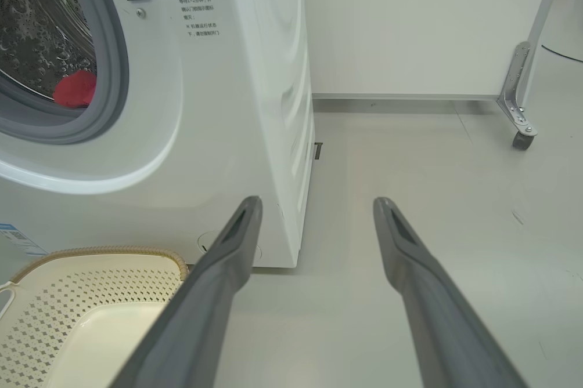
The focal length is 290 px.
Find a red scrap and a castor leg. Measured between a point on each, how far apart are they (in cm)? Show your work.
Red scrap: at (76, 87), depth ≈ 38.7 cm
Castor leg: at (521, 139), depth ≈ 72.7 cm
Gap across the image ≈ 88.0 cm
Depth gap = 72.7 − 38.7 = 34.0 cm
Straight-line distance = √(gap across the image² + depth gap²) = √(88.0² + 34.0²) = 94.3 cm
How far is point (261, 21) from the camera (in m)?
0.279
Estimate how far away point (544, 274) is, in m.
0.486
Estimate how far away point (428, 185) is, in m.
0.671
